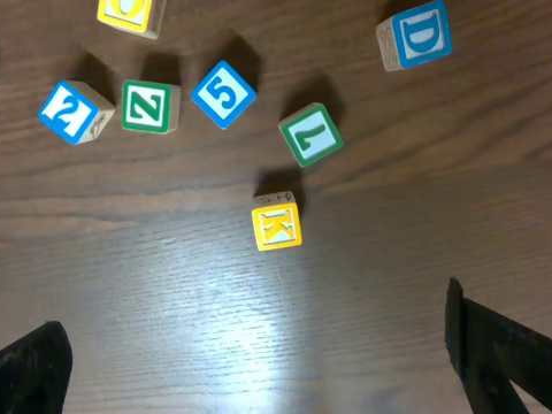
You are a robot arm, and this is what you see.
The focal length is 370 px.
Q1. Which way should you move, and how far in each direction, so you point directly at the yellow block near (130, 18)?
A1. 6.8 cm left; 8.0 cm up.

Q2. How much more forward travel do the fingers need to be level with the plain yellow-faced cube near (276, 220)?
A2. About 14.9 cm.

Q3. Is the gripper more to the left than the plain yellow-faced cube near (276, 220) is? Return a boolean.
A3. True

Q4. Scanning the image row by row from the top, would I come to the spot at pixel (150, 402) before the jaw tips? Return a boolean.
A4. False.

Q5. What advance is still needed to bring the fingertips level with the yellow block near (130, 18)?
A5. About 16.9 cm.

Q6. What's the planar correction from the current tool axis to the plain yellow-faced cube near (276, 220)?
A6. 1.9 cm right; 4.0 cm down.

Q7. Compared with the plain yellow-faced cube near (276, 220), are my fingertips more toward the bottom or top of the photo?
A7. Bottom.

